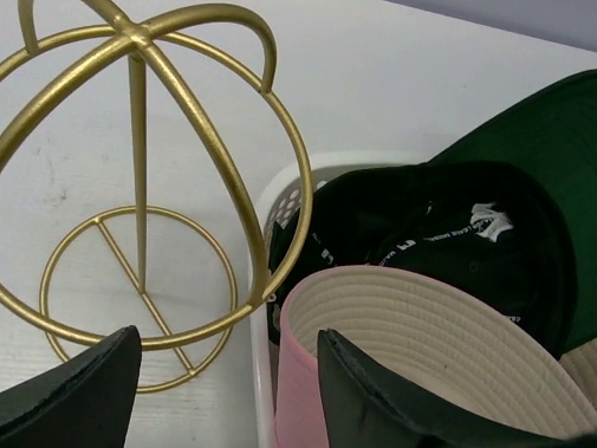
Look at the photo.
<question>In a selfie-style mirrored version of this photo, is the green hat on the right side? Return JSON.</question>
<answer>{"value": "no"}</answer>
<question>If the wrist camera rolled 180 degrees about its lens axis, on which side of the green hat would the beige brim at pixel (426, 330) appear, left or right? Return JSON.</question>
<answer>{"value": "right"}</answer>
